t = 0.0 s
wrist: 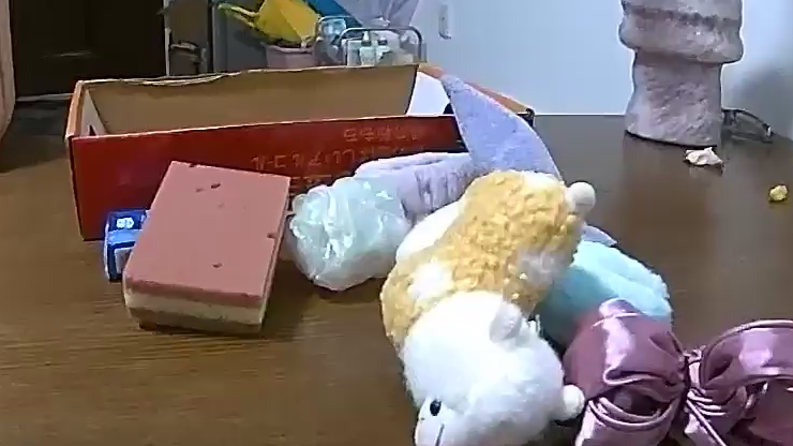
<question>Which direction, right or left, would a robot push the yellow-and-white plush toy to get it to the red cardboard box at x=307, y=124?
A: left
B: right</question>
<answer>A</answer>
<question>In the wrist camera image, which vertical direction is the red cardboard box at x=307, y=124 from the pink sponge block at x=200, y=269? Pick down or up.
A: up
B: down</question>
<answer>A</answer>
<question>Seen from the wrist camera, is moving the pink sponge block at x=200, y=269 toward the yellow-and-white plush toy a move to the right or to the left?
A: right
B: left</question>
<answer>A</answer>
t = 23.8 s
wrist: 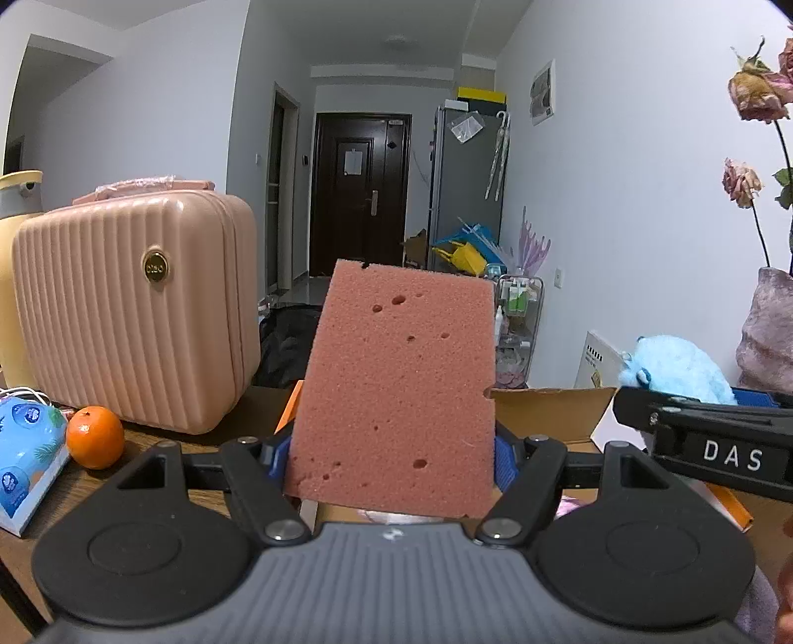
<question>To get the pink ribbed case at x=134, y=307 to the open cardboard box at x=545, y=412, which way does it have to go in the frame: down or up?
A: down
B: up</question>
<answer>A</answer>
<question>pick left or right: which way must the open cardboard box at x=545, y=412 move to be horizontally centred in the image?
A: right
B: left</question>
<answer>B</answer>
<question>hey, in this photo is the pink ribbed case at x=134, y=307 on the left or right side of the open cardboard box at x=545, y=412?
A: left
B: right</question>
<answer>A</answer>
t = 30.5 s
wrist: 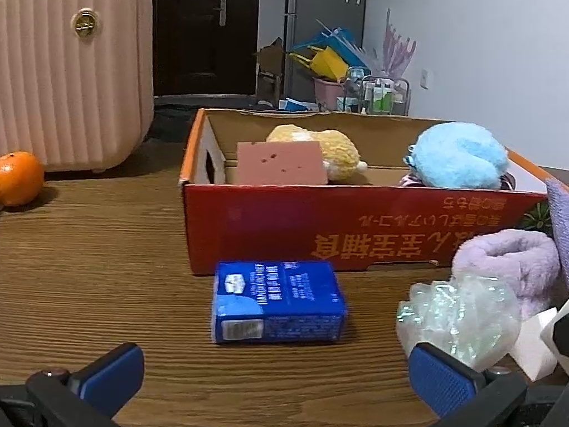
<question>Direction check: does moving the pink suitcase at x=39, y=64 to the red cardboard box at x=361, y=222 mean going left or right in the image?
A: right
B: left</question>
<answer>A</answer>
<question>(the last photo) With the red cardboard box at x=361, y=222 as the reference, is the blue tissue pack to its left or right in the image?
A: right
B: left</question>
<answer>B</answer>
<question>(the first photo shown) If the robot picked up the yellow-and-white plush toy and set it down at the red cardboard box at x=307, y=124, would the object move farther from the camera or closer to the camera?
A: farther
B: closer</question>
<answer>A</answer>
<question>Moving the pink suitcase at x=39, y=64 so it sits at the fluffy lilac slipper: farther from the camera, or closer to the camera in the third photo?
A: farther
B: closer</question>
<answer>B</answer>
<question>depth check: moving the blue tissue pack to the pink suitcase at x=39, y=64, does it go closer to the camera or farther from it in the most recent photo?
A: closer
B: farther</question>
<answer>B</answer>
